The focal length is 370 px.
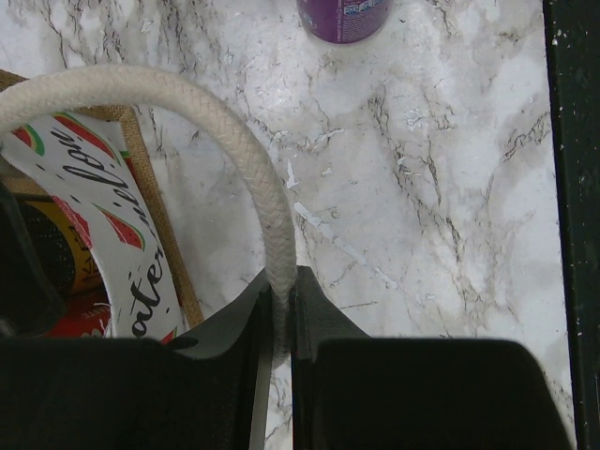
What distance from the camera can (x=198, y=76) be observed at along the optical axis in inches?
10.48

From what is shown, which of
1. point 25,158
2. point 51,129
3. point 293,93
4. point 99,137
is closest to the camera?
point 25,158

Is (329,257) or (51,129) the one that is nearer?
(51,129)

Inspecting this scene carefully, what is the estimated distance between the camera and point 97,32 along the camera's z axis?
0.901 feet

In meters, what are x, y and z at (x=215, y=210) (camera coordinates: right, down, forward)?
(-0.064, -0.014, 0.266)

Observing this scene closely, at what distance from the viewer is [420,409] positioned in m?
0.030

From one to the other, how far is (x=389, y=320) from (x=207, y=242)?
140 millimetres

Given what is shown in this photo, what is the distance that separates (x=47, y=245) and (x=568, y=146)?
308 mm

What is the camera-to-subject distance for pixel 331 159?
10.08 inches

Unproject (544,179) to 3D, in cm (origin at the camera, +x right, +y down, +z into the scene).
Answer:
(15.9, -3.3, 24.0)

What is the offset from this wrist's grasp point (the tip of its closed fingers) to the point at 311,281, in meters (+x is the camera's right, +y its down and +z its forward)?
(0.010, -0.001, -0.025)

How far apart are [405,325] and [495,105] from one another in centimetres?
16.0

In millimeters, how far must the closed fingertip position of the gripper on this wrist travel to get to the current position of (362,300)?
120

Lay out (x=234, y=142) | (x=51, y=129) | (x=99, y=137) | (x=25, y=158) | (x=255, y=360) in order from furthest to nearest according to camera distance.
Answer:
1. (x=99, y=137)
2. (x=51, y=129)
3. (x=25, y=158)
4. (x=234, y=142)
5. (x=255, y=360)

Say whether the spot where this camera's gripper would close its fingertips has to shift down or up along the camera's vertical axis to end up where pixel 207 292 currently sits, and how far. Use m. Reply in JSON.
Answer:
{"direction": "down", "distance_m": 0.027}

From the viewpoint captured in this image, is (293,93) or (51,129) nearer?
(51,129)

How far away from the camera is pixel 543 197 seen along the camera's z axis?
0.789 feet

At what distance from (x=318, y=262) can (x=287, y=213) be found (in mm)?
155

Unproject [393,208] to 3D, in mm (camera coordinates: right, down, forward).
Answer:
(61, -15, 252)

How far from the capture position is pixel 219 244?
0.873 ft

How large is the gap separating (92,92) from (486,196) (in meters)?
0.231

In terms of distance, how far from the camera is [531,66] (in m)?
0.240

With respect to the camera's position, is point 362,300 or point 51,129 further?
point 362,300

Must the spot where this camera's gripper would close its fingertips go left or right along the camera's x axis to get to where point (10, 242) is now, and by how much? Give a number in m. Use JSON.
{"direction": "left", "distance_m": 0.089}

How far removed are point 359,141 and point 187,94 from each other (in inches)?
6.72

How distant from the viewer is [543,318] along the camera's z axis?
24.1 cm

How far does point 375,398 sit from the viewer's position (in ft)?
0.101
